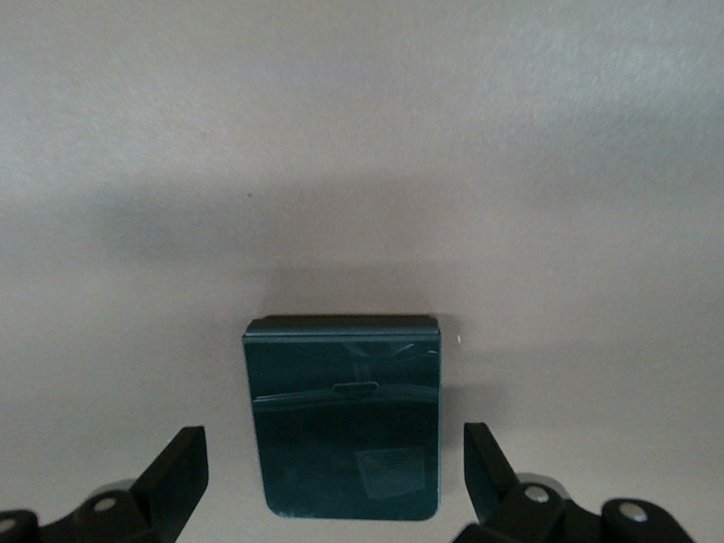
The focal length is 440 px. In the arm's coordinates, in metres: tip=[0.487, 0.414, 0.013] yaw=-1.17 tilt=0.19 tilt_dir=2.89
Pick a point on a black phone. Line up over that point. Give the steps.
Black phone: at (341, 419)
Spot straight below the gripper: (335, 432)
Error right in the picture: about 0.002 m
Error up in the picture: about 0.007 m
Picture right, in the arm's axes = (cos(yaw), sin(yaw)) = (cos(-1.17), sin(-1.17)) = (0.390, -0.921)
Picture up, in the arm's axes = (-sin(yaw), cos(yaw)) = (0.921, 0.390)
Move = error right * picture right + error up * picture up = 0.002 * (0.390, -0.921) + 0.007 * (0.921, 0.390) = (0.007, 0.001) m
New position = tip + move = (0.487, 0.414) + (0.007, 0.001) = (0.494, 0.415) m
Distance to move = sqrt(0.007^2 + 0.001^2) = 0.007 m
Lined up to begin with (within 0.02 m)? 0.007 < 0.02, so yes
